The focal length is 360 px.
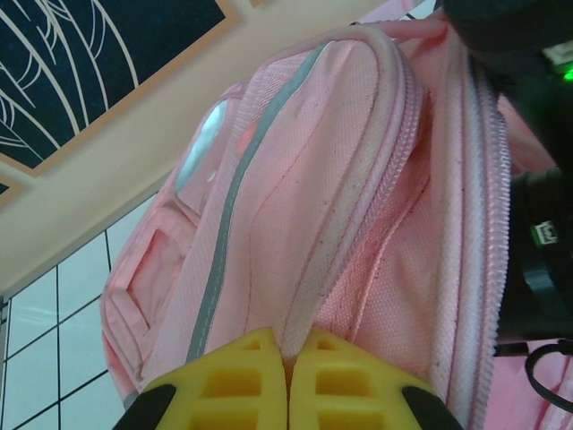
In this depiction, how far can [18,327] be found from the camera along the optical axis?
0.510 metres

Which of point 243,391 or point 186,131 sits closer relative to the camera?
point 243,391

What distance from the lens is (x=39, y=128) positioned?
41.1 cm

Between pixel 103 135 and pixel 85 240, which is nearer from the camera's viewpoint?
pixel 103 135

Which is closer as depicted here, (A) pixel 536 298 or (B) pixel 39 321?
(A) pixel 536 298

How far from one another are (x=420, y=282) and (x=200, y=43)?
1.336 ft

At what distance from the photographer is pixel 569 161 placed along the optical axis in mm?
75

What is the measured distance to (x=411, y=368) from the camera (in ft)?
0.257

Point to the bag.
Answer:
(296, 178)

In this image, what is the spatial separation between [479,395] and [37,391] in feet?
1.773

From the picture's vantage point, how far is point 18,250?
0.528 meters

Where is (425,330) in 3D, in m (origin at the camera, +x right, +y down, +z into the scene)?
(0.031, 0.025, 0.078)

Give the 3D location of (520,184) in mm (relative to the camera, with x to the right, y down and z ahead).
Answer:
(74, -10, 110)

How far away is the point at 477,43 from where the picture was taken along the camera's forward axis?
6.5 cm

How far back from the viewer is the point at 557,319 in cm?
10.4

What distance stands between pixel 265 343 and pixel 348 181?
1.67 inches

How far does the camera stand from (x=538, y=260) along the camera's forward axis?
100 millimetres

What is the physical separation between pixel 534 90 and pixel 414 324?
0.172 feet
